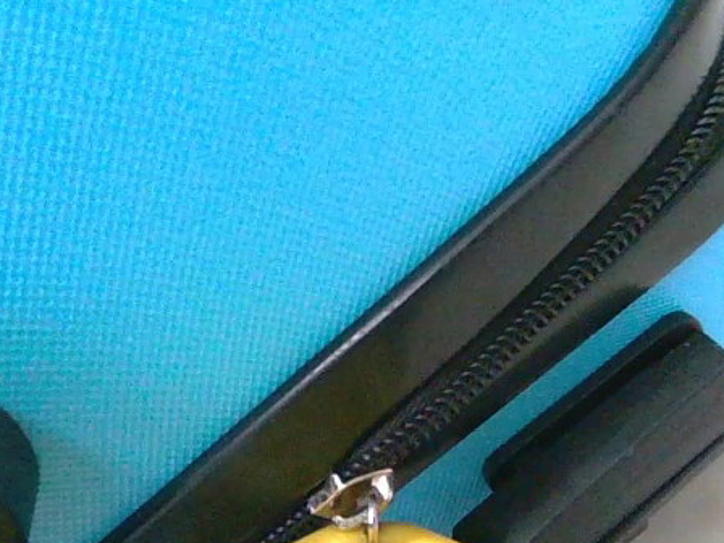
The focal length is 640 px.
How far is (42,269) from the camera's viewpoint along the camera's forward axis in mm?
64

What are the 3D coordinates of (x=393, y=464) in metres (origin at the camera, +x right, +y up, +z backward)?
(0.004, -0.026, -0.085)

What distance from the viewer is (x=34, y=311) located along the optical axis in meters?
0.066

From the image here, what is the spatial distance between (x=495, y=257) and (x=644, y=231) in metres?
0.021

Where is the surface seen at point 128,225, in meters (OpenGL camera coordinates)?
(-0.024, 0.005, -0.066)

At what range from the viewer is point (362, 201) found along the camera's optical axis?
74 mm

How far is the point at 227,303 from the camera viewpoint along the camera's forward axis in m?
0.073

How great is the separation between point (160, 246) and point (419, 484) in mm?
54

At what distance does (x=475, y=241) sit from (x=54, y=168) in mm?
48

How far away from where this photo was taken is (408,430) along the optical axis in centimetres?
8.4

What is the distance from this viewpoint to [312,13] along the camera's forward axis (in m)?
0.064

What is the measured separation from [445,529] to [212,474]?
0.151 ft

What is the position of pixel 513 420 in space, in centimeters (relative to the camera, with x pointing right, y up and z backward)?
(2.4, -2.4, -9.9)

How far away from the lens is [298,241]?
73 millimetres

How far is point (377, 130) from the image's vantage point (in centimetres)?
7.1

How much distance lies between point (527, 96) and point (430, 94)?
0.043ft

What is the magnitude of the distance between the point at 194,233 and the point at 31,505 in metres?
0.036

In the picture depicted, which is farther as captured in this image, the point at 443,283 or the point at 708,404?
the point at 708,404

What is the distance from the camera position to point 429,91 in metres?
0.072
